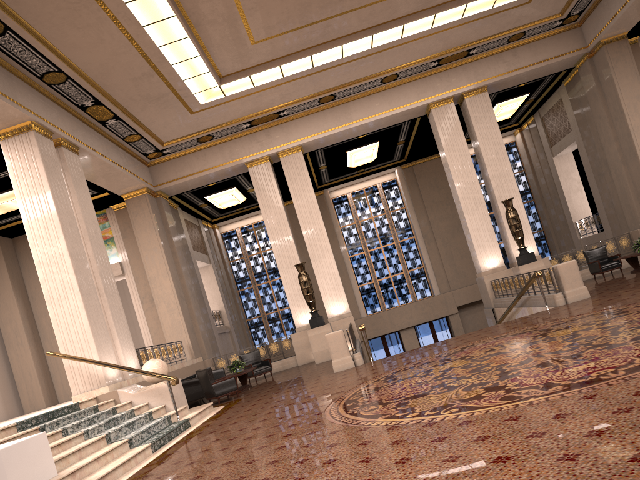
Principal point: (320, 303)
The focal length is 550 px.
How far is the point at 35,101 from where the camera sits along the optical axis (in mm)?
10718

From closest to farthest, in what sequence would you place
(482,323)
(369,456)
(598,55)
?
(369,456) → (598,55) → (482,323)

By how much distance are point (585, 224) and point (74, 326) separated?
17579mm

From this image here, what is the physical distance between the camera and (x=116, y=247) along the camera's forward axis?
1709 cm

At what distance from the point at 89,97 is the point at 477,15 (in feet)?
31.5

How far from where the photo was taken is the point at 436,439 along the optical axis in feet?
13.7

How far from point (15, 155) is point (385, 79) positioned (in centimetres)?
1008

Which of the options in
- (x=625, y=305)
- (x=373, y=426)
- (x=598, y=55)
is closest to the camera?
(x=373, y=426)

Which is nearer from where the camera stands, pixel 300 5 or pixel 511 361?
pixel 511 361

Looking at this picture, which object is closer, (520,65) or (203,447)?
(203,447)

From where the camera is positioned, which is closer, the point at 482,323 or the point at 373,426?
the point at 373,426

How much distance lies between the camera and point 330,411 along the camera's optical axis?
6.86 m

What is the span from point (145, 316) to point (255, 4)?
966cm

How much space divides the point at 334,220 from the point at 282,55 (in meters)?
10.6

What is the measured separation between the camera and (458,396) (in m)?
5.49

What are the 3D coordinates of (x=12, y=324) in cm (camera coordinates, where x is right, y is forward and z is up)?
(-919, 1647, -64)

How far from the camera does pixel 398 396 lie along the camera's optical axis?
6.49 metres

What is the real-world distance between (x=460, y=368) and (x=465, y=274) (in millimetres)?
16465

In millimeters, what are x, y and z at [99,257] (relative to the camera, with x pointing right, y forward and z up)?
(-4697, 11738, 968)

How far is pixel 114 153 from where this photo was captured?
46.8 ft

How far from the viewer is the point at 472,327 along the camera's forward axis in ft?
76.1

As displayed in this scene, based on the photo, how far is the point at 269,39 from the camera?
12291 mm

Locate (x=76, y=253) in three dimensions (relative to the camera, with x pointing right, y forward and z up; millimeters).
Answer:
(-4760, 10767, 973)
